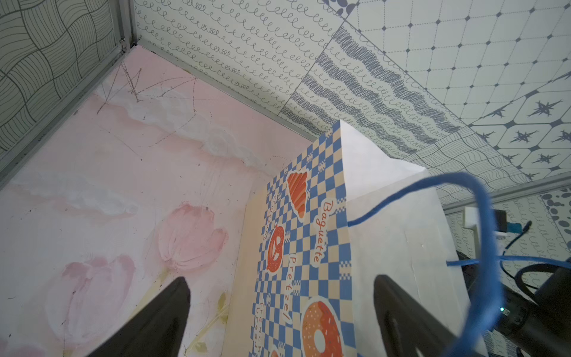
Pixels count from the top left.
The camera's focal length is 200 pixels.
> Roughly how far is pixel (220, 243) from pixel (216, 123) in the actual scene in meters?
0.249 m
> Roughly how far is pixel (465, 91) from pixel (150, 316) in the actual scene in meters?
0.631 m
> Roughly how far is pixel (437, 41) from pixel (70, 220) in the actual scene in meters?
0.675 m
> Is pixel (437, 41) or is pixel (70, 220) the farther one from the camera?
pixel (437, 41)
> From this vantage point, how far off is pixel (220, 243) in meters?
0.369 m
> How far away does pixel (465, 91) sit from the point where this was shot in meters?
0.446 m
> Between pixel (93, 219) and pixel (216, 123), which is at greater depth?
pixel (216, 123)
